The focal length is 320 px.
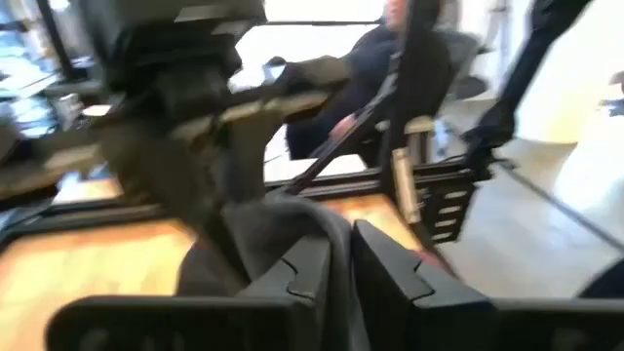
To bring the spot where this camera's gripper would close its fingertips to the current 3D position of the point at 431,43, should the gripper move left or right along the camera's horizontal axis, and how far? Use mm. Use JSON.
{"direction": "right", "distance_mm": 199}

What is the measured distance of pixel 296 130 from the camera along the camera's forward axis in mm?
1569

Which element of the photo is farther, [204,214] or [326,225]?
[204,214]

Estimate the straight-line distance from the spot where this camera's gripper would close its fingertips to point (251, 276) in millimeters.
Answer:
58

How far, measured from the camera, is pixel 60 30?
81.0cm

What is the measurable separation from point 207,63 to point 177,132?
3.6cm

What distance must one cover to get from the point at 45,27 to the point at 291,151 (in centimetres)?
104.2

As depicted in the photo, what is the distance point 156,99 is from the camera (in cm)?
14.4

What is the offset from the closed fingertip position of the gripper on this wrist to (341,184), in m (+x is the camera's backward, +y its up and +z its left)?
(-0.615, 0.005, -0.052)

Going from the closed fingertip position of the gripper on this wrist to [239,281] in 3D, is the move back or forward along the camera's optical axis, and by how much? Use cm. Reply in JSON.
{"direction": "forward", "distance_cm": 3.8}

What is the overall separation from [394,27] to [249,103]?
4.688 ft

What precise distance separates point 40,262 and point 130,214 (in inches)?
5.94

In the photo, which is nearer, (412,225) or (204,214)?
(204,214)

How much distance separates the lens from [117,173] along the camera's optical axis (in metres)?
0.137

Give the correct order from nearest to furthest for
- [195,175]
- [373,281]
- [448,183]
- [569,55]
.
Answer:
1. [373,281]
2. [195,175]
3. [448,183]
4. [569,55]

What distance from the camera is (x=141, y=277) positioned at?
19.90 inches

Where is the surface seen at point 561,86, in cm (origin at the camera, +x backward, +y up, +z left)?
(-250.9, 74.4, -198.0)

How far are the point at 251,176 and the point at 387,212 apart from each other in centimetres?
53.9

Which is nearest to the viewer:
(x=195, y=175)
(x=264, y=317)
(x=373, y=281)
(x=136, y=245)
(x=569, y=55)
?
(x=264, y=317)

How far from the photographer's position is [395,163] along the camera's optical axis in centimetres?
66.3

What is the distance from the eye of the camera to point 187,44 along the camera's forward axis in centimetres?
14.0

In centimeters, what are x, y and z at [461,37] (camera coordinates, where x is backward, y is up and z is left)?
(-125.1, 56.4, -58.7)

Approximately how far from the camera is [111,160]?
0.136 meters

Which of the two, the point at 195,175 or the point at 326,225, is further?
the point at 195,175

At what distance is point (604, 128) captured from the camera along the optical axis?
2.595 meters

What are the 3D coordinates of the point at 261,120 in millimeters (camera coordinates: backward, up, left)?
(-171, 32, 29)

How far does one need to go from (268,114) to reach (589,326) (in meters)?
0.158
